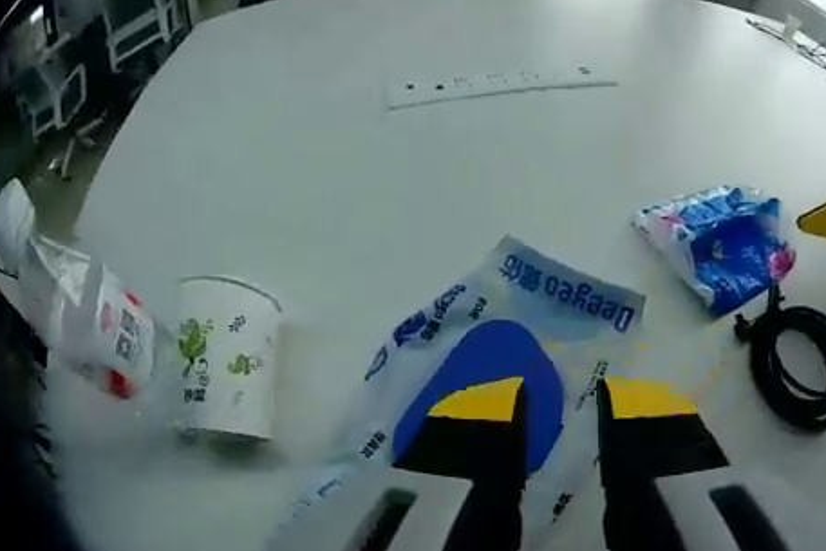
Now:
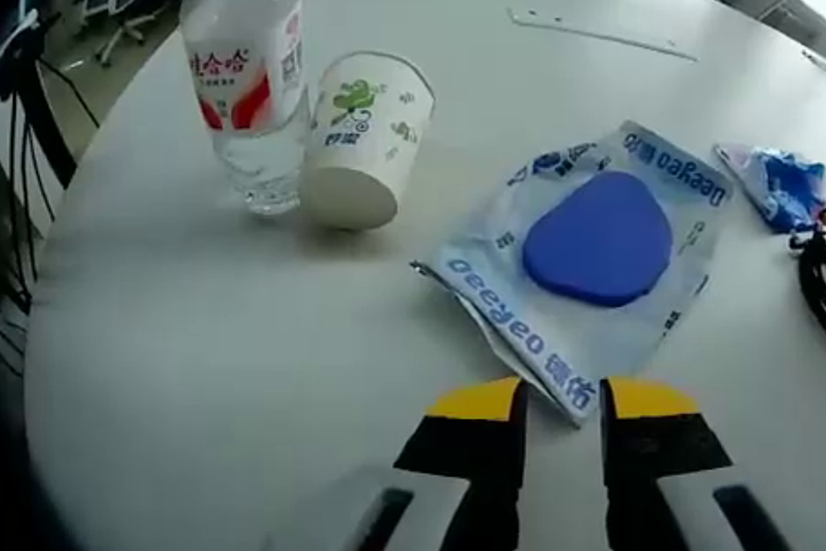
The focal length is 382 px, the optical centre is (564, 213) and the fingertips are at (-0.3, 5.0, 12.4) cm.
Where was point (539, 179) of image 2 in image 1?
[406, 351]
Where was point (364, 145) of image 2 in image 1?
[210, 400]
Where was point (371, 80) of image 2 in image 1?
[199, 317]
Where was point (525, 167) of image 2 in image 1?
[382, 348]
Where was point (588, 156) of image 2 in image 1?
[457, 305]
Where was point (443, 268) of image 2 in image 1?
[314, 496]
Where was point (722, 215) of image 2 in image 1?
[634, 337]
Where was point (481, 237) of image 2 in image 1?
[346, 451]
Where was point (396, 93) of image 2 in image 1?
[225, 323]
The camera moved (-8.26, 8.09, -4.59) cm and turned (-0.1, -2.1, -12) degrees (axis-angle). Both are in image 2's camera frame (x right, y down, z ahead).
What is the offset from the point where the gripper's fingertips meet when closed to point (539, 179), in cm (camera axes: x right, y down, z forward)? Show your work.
In image 1: (406, 351)
Lens distortion: too large to triangulate
Depth ≈ 23.6 cm
Right of the camera = (x − centre x) × depth ÷ focal length = (539 − 564) × 23.6 ÷ 382 = -1.5 cm
Down from the camera = (y − centre y) × depth ÷ focal length = (179 − 213) × 23.6 ÷ 382 = -2.1 cm
From the fingertips = (right, down, depth) − fingertips = (-1.5, -2.1, 23.6) − (-0.3, 5.0, 12.4) = (-1.2, -7.1, 11.2) cm
Between the fingers? no
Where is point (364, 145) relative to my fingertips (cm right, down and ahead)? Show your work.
In image 1: (210, 400)
Lens distortion: too large to triangulate
Depth ≈ 15.2 cm
Right of the camera ≈ -9.0 cm
Down from the camera ≈ -3.0 cm
From the fingertips = (right, down, depth) − fingertips = (-9.0, -3.0, 15.2) − (-0.3, 5.0, 12.4) = (-8.7, -8.0, 2.8) cm
Between the fingers? no
